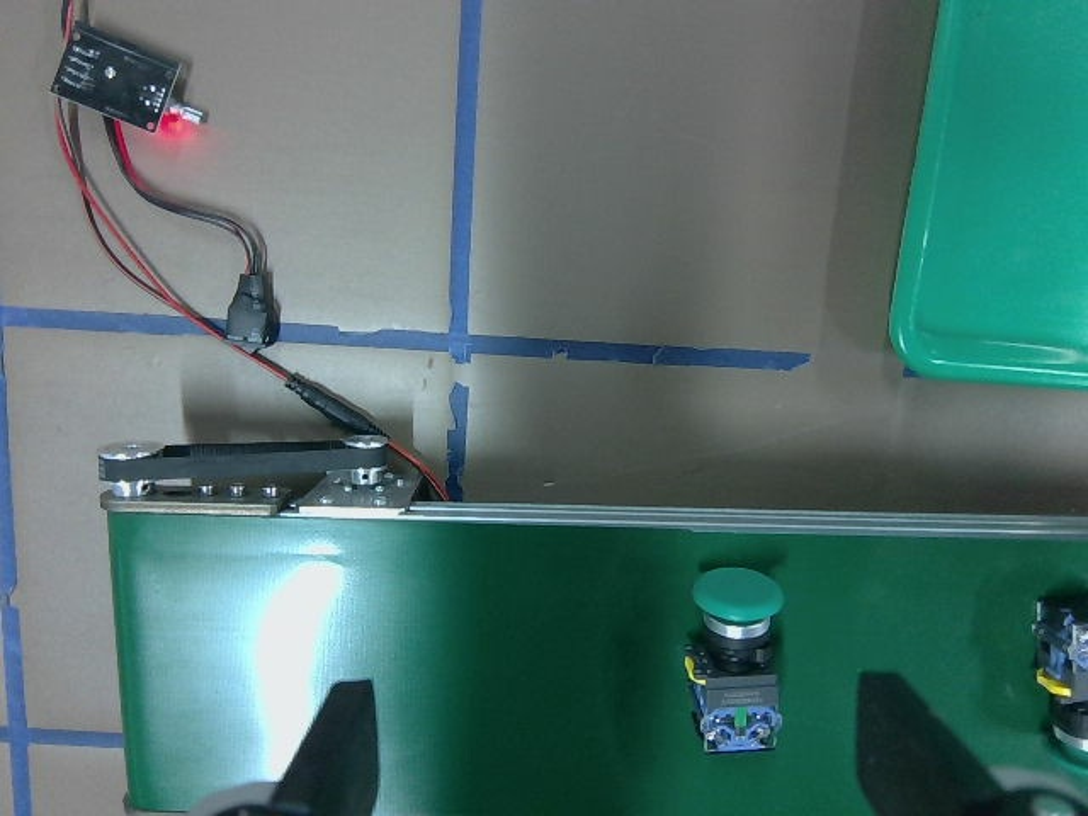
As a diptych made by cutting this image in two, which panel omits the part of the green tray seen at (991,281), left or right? Left.
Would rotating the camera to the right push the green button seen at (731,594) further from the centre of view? No.
